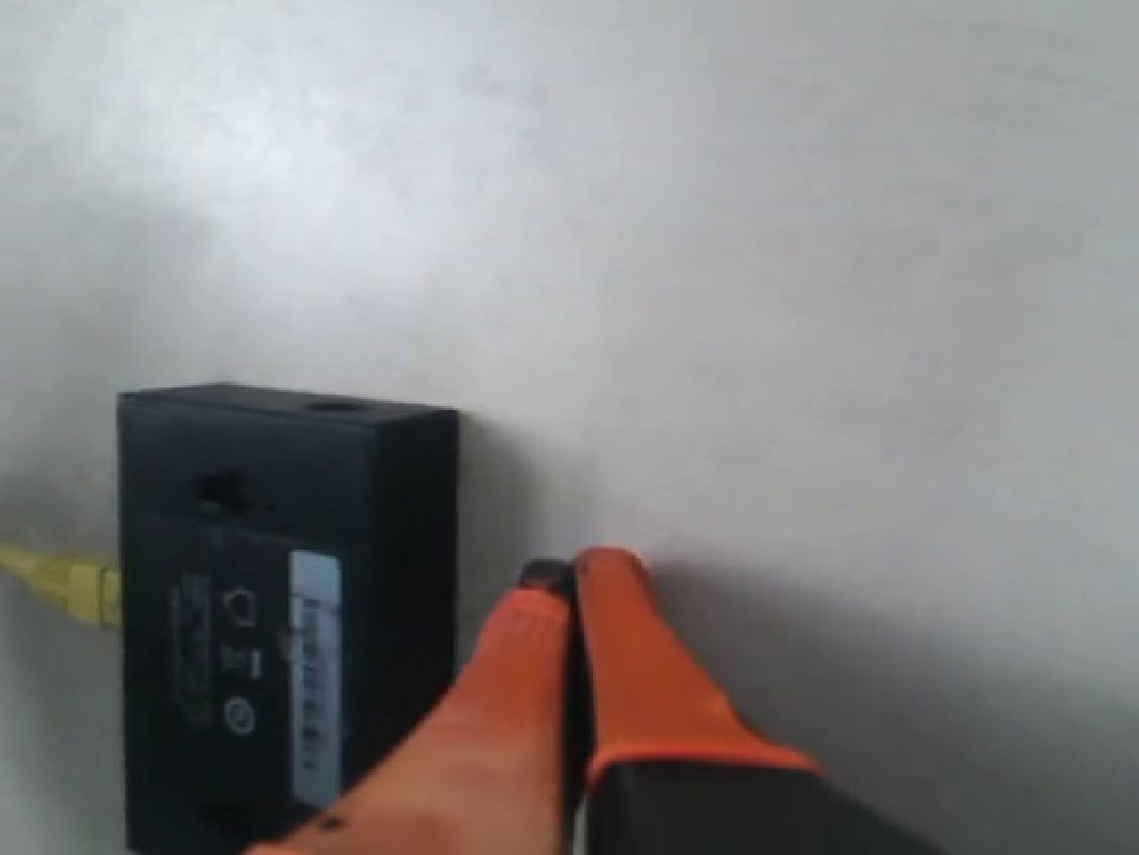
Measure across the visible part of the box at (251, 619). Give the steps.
Actual span ≈ 5.1 cm
Edges: (121, 619), (456, 619)
Span in the image = 456 − 121 = 335 px
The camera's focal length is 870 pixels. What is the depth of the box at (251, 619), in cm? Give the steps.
Distance from the camera = focal length × actual span ÷ span in the image = 870 × 5.1 ÷ 335 = 13.2 cm
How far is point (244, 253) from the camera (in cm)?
15.7
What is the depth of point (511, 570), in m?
0.14
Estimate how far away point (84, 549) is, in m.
0.18
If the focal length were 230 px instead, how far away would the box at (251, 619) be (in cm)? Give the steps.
Distance from the camera = focal length × actual span ÷ span in the image = 230 × 5.1 ÷ 335 = 3.5 cm
